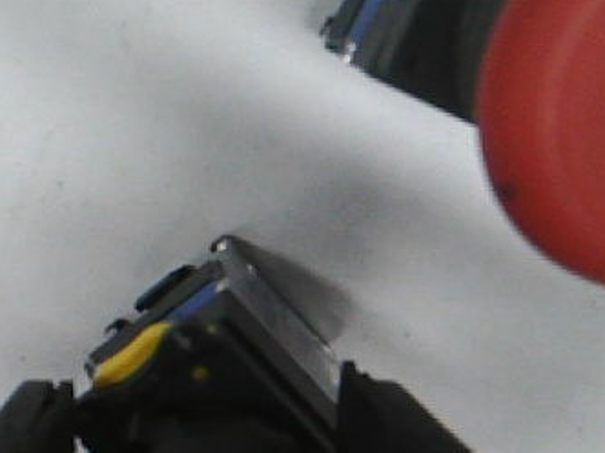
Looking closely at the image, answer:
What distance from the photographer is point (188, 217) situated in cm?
15.5

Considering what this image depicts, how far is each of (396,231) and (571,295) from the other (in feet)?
0.12

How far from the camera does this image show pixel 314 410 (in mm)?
131

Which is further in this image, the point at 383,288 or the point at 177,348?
the point at 383,288

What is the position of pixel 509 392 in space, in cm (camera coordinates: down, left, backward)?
(3.2, -3.9, -17.7)

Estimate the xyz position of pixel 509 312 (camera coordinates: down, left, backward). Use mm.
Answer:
(16, -38, -170)

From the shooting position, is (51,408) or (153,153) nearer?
(51,408)

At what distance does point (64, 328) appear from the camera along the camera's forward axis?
0.16 meters

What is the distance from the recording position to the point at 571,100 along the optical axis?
0.08m

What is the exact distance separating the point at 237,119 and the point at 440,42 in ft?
0.17

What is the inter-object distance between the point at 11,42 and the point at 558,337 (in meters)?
0.11

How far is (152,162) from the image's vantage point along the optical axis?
5.93 inches

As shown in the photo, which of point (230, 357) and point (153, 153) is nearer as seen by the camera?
point (230, 357)

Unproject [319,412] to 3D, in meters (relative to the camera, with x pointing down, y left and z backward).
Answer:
(0.027, -0.002, -0.131)

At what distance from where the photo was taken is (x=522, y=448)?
0.595ft

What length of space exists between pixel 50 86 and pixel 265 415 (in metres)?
0.06

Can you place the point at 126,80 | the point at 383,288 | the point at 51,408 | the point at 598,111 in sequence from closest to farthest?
the point at 598,111, the point at 51,408, the point at 126,80, the point at 383,288

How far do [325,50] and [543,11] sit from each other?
76 mm

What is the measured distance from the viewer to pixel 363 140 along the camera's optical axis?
155mm

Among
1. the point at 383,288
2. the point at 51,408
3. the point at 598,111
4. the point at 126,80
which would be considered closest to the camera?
the point at 598,111

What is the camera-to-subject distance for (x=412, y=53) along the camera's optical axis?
0.11 m

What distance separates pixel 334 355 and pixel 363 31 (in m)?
0.07

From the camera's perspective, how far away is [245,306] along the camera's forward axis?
0.13 metres
